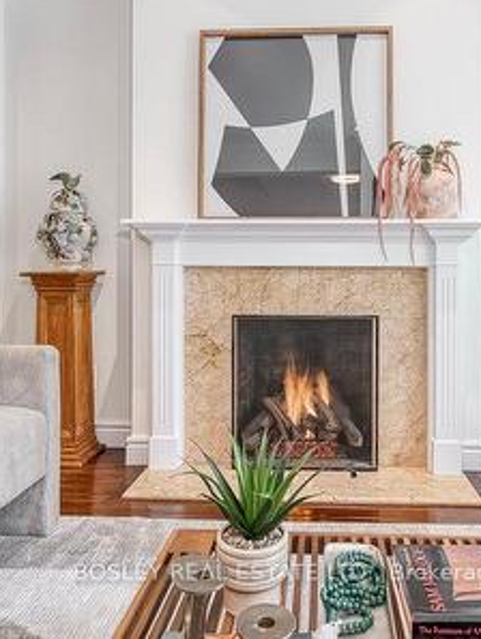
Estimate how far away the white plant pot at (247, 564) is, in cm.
127.6
